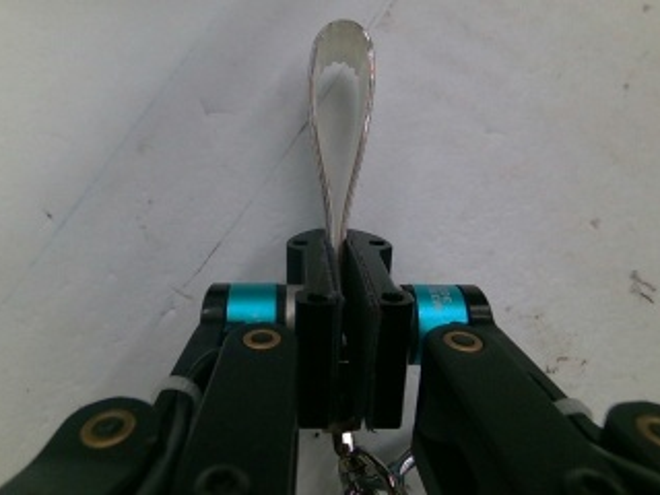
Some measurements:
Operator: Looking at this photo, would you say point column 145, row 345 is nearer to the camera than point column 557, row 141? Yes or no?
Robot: Yes.
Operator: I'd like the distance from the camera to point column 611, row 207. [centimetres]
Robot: About 13.0 cm.
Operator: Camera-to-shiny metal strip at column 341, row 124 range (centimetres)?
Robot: About 11.5 cm.
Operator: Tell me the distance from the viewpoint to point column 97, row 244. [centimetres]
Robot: About 10.7 cm.
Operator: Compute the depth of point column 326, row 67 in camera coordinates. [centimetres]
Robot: About 11.6 cm.
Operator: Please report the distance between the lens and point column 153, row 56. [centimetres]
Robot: About 11.5 cm.
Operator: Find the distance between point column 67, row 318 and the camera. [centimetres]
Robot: About 10.3 cm.
